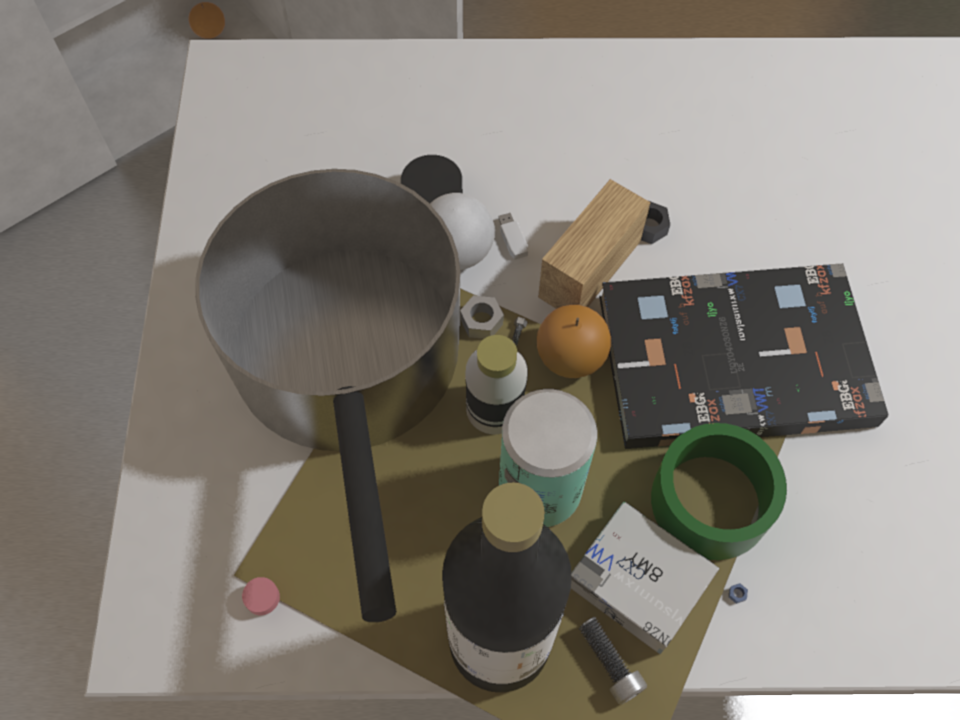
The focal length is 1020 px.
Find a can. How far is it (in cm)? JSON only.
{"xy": [549, 449], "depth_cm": 70.1}
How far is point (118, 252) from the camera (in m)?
1.844
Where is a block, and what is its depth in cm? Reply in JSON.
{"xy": [593, 247], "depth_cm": 84.8}
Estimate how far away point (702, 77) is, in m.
1.014
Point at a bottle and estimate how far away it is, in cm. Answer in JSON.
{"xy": [494, 382], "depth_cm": 76.6}
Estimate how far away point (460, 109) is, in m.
0.994
